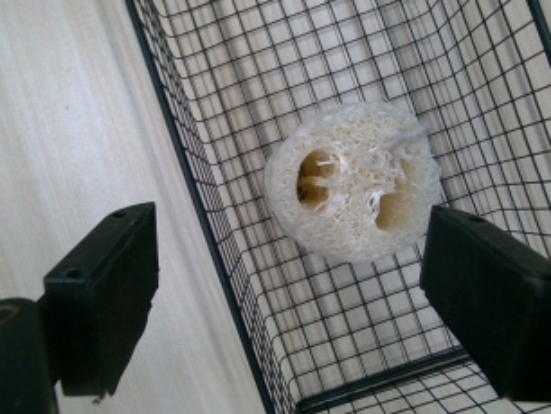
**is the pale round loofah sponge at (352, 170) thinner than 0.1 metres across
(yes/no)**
yes

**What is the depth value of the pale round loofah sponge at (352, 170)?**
around 0.143 metres

